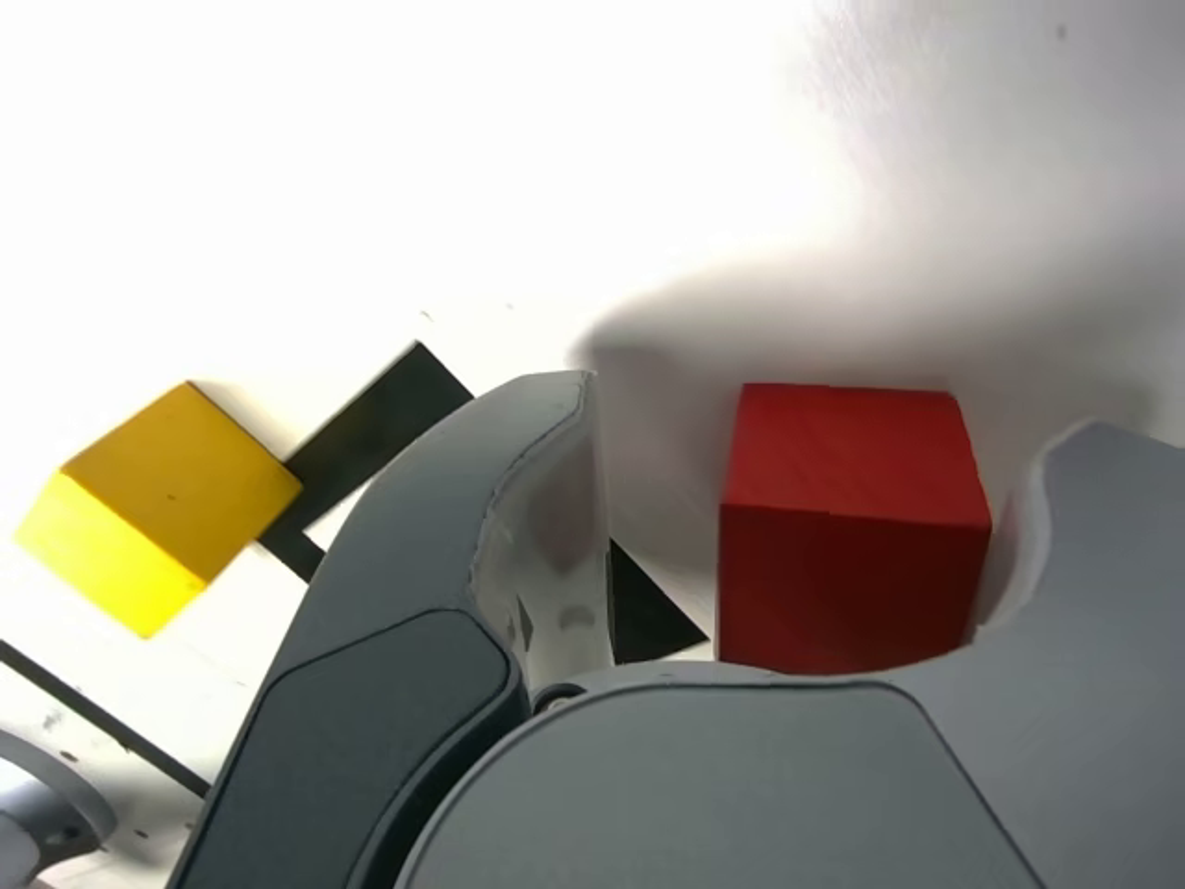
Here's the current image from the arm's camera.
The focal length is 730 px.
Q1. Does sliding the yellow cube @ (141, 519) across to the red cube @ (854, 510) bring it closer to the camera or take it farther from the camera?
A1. Closer

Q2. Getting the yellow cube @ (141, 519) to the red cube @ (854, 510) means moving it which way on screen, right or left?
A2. Right

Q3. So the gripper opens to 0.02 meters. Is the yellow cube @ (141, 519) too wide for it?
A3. Yes

